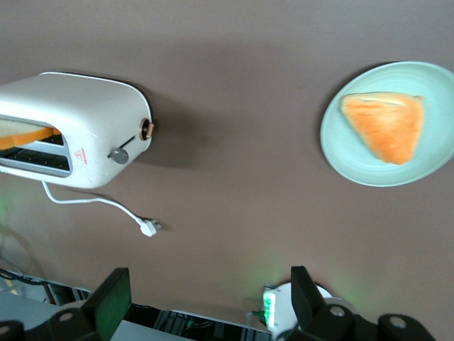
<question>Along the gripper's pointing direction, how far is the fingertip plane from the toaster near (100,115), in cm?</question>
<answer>roughly 23.3 centimeters</answer>
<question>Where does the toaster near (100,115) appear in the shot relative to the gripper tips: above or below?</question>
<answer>above</answer>
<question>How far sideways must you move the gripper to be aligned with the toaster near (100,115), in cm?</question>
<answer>left: 17.0 centimeters</answer>
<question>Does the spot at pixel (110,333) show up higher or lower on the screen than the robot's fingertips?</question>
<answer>lower</answer>
